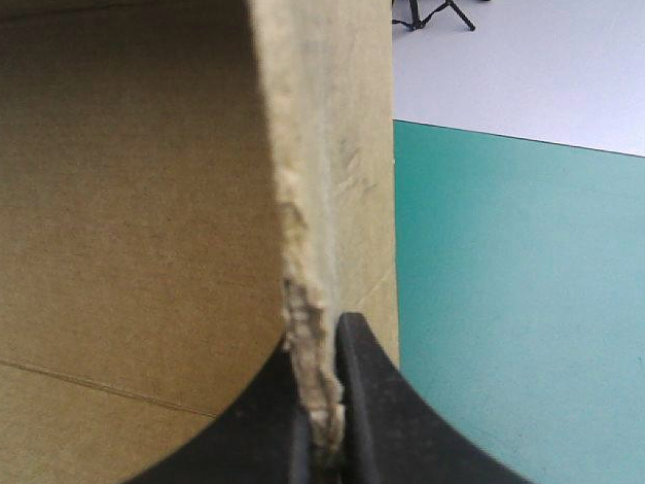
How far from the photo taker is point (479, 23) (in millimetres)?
2047

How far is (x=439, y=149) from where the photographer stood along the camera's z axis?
0.61 m

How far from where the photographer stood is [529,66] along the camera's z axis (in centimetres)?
182.5

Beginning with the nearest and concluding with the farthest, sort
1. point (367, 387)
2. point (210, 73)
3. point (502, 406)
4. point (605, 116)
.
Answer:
point (367, 387) < point (210, 73) < point (502, 406) < point (605, 116)

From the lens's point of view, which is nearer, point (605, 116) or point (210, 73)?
point (210, 73)

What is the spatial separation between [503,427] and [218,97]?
36.6 cm

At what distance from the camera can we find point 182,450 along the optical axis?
6.8 cm

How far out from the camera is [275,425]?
75 millimetres

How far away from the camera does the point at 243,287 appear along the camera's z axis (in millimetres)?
222

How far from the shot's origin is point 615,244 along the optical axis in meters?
0.49

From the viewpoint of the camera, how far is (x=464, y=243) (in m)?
0.54

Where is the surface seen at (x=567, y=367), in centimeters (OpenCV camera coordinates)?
(20.9, 10.7, 44.5)

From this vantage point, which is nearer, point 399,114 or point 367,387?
point 367,387

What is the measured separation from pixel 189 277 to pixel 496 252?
374 millimetres

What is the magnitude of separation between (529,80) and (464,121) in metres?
0.28

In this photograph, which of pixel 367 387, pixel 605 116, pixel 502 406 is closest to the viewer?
pixel 367 387

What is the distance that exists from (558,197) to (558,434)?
238 millimetres

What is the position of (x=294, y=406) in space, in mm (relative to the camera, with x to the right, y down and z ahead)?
(-4, 25, 81)

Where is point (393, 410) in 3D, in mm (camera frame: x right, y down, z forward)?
(11, 26, 80)

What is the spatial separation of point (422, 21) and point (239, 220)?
7.458ft

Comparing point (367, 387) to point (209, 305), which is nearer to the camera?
point (367, 387)

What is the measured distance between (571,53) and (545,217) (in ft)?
5.17

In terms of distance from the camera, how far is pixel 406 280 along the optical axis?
0.53 m
